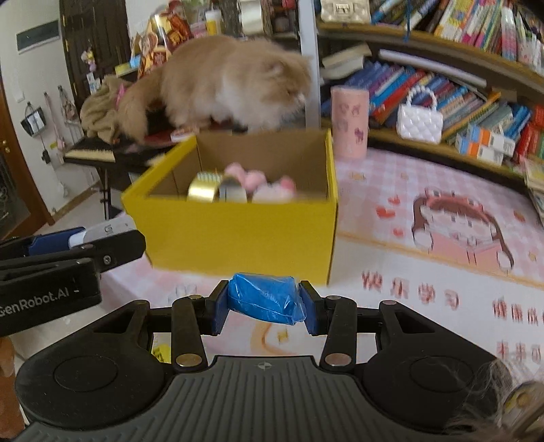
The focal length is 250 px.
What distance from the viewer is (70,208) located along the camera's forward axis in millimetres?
2013

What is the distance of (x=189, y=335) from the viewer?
6.8 centimetres

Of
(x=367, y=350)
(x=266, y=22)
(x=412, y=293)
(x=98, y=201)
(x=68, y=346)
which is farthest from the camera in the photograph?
(x=98, y=201)

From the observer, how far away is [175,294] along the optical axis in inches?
11.55

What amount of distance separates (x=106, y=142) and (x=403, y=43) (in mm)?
1090

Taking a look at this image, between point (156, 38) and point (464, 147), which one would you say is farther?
point (156, 38)

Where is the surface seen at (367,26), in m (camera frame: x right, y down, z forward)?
(0.249, -0.476, 0.427)

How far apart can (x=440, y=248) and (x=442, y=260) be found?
2.5cm

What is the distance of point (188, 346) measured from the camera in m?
0.06

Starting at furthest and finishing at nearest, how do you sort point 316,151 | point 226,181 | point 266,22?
point 266,22
point 316,151
point 226,181

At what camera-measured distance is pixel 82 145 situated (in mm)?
955

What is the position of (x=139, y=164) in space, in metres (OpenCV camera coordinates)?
(-0.340, -0.168, 0.630)

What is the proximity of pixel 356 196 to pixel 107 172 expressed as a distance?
127.8 centimetres

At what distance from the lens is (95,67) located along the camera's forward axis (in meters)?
1.33

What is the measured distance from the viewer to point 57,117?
1626 millimetres

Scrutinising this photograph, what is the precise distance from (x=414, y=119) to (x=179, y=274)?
0.62 m

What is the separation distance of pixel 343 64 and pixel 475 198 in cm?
46.0

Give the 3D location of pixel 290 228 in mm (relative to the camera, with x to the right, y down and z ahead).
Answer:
(26, 2, 236)

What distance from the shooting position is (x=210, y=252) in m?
0.28

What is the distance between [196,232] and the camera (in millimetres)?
266

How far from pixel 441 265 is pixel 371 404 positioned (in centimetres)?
33.1

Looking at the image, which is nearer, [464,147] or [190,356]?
[190,356]

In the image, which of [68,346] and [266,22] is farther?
[266,22]
